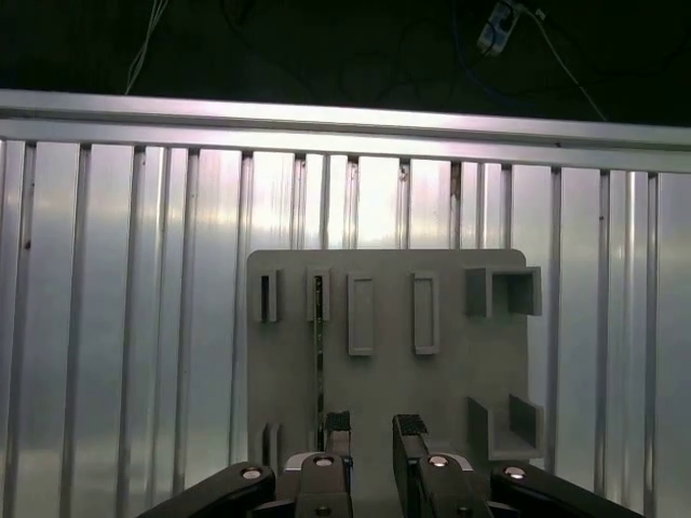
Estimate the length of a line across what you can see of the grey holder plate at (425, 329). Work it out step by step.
Physical size ≈ 20.3 cm
Edges: (249, 383), (526, 382)
Size in pixels = √((526 − 249)² + (383 − 382)²) = 277 px
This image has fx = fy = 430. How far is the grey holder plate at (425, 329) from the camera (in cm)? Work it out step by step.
Distance = focal length × physical size / size in pixels = 430 × 20.3 / 277 = 31.5 cm
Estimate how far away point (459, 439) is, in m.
0.31
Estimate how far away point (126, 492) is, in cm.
30.9
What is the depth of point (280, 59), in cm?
111.8
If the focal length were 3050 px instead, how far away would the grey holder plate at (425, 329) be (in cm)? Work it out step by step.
Distance = focal length × physical size / size in pixels = 3050 × 20.3 / 277 = 223.5 cm
